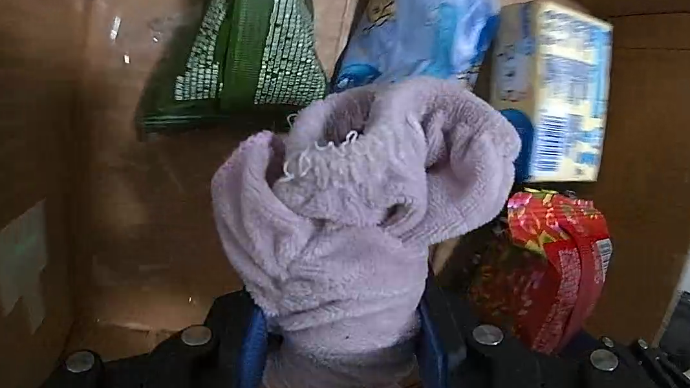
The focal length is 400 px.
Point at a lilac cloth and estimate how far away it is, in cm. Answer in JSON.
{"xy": [330, 214], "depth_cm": 8.3}
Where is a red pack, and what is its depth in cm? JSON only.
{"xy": [538, 281], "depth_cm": 14.4}
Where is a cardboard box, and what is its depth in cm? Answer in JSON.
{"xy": [553, 53], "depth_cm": 15.9}
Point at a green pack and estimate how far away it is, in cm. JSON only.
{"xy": [251, 59], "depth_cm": 12.6}
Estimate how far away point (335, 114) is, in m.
0.10
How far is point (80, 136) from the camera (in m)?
0.14
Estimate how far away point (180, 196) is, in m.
0.16
